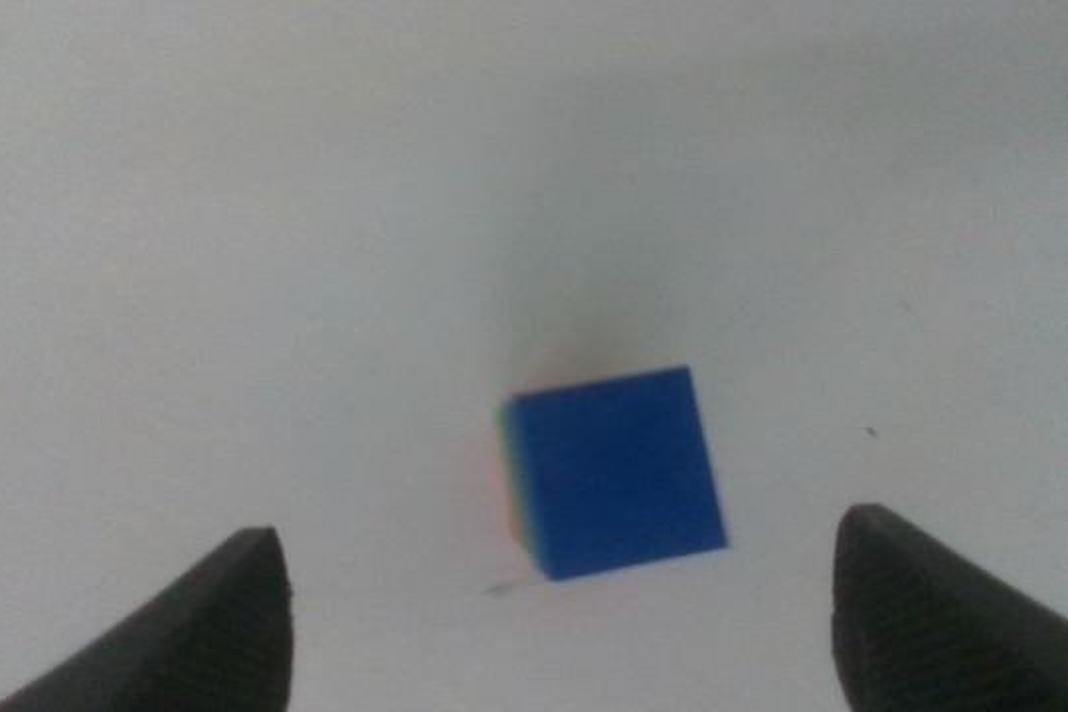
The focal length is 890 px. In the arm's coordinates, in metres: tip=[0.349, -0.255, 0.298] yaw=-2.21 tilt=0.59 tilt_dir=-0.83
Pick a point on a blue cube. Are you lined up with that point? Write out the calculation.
Blue cube: pixel (616, 503)
Going straight down, the gripper lands at: (491, 553)
Offset right in the picture ≈ 0.033 m
Offset up in the picture ≈ 0.014 m
Picture right, in the arm's axes = (cos(yaw), sin(yaw)) = (cos(-2.21), sin(-2.21)) = (-0.597, -0.803)
Picture up, in the arm's axes = (-sin(yaw), cos(yaw)) = (0.803, -0.597)
Move = offset right · picture right + offset up · picture up = 0.033 · (-0.597, -0.803) + 0.014 · (0.803, -0.597) = (-0.008, -0.035) m
Goal = tip + move = (0.349, -0.255) + (-0.008, -0.035) = (0.341, -0.290) m
Distance to move = √((-0.008)² + (-0.035)²) = 0.036 m
Lined up (within 0.02 m)? 0.036 ≥ 0.02, so no
